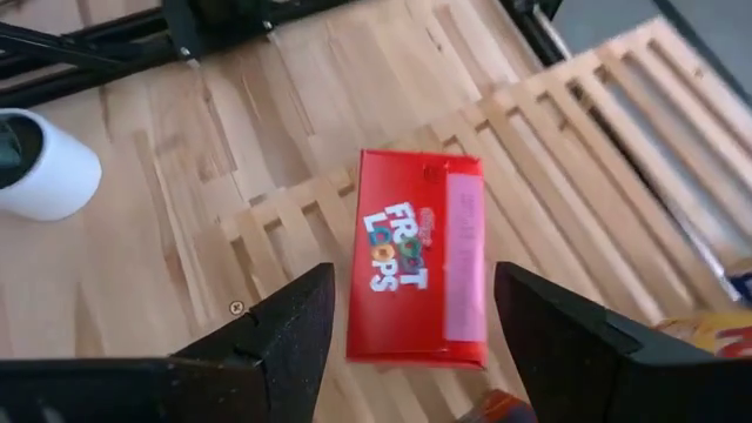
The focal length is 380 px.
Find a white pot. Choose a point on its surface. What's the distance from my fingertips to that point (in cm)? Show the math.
Where the fingertips would meet: pixel (420, 277), depth ≈ 10.9 cm
White pot: pixel (55, 188), depth ≈ 38.7 cm
Ahead = object depth − fingertip depth = 38.7 − 10.9 = 27.8 cm
Right of the fingertips ≈ -34.8 cm
Down from the fingertips ≈ -4.4 cm
Total distance = √(ahead² + right² + down²) = √(27.8² + (-34.8)² + (-4.4)²) = 44.8 cm
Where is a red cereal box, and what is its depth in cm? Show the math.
Position in the image: (416, 324)
Opposite edges: (415, 364), (429, 154)
Apparent size = √((429 − 415)² + (364 − 154)²) = 210 px
Real size ≈ 6.7 cm
Depth = focal length × real size ÷ apparent size = 380 × 6.7 ÷ 210 = 12.1 cm
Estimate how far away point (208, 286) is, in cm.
40.2
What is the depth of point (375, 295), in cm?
11.7
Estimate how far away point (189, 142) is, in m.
0.45
